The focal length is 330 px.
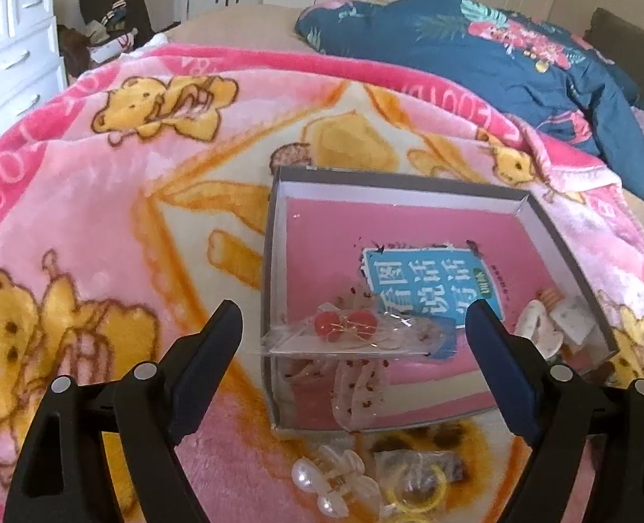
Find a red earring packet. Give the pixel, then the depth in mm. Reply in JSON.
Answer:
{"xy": [353, 329], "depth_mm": 180}

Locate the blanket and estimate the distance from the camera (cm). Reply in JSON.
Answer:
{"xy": [87, 212], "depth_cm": 26.1}

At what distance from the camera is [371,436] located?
19.1 centimetres

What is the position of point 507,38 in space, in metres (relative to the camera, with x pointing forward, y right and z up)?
(0.430, 0.340, 0.408)

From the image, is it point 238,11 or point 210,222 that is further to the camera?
point 238,11

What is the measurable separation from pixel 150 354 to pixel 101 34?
1754 millimetres

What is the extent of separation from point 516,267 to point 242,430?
0.974 ft

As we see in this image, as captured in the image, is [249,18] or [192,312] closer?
[192,312]

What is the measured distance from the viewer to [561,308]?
233mm

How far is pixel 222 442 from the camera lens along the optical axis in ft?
0.58

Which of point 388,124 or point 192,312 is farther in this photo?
point 388,124

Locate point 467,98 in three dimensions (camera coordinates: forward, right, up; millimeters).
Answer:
(444, 235, 262)

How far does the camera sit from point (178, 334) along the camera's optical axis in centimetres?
21.8

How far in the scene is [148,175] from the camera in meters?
0.31

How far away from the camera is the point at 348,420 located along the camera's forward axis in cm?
16.0

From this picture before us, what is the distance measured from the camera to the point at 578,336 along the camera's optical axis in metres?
0.21

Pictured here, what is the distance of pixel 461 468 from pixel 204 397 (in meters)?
0.18

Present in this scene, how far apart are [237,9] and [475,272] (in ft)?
4.57

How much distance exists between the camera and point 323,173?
0.30 m
